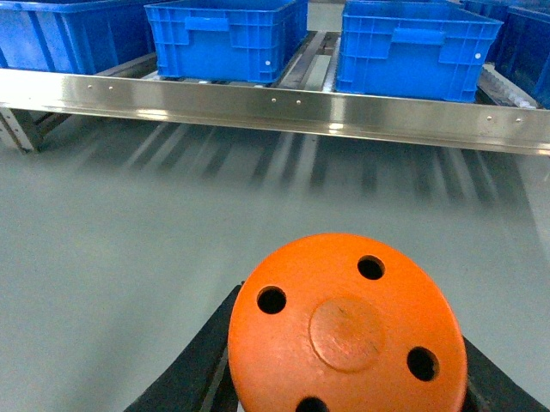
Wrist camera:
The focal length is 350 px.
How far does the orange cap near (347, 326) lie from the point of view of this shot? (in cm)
6.6
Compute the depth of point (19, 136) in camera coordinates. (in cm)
119.5
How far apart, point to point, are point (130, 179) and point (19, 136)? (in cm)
44.6
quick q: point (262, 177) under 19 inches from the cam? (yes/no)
no
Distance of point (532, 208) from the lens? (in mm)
1016
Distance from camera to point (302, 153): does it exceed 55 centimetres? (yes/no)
yes
